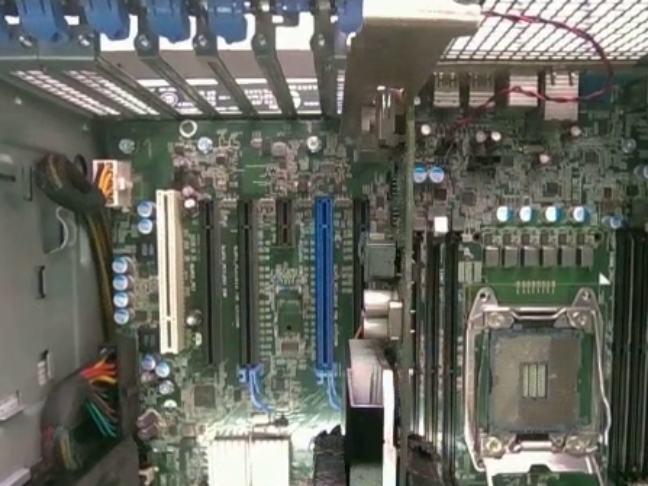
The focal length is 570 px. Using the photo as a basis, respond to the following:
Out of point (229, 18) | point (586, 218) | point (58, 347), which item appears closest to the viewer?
point (229, 18)

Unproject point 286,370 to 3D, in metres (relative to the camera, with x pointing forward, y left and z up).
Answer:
(0.311, 0.021, -0.070)

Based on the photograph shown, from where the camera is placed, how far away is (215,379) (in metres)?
0.313

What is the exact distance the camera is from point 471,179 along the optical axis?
0.308m

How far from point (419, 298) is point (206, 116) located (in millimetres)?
149

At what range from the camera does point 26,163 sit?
0.811 feet

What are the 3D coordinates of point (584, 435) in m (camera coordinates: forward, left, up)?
(0.305, -0.145, -0.107)

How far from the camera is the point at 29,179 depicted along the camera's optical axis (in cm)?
25.0

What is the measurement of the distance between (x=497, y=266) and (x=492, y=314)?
26 mm

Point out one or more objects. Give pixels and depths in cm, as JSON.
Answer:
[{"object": "square processor socket", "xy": [535, 379], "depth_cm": 30.7}, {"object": "gpu", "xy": [371, 466], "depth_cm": 12.2}]

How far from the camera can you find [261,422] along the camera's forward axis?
0.312 m

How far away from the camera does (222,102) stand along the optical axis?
27.7 centimetres

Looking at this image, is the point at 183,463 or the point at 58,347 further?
the point at 183,463

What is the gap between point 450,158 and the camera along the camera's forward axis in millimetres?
307

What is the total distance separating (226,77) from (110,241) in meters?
0.127

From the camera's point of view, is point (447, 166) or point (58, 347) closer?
point (58, 347)

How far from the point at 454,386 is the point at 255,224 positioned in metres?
0.140

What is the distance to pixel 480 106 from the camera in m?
0.293
